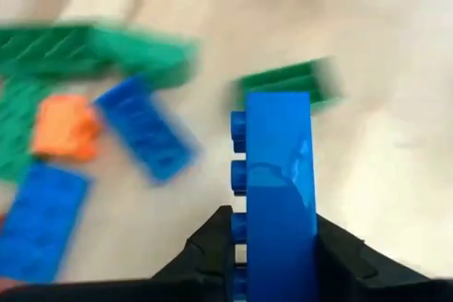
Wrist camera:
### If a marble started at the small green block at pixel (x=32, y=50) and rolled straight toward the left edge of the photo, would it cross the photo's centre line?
no

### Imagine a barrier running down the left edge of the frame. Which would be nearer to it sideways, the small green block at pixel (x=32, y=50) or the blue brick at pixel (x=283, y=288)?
the small green block

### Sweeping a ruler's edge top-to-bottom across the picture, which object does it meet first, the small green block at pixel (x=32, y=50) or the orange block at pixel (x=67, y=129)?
the small green block

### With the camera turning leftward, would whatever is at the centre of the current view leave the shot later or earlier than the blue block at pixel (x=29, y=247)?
earlier

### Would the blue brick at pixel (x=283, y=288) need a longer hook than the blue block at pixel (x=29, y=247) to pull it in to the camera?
no

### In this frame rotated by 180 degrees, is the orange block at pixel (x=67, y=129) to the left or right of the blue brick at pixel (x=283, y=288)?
right

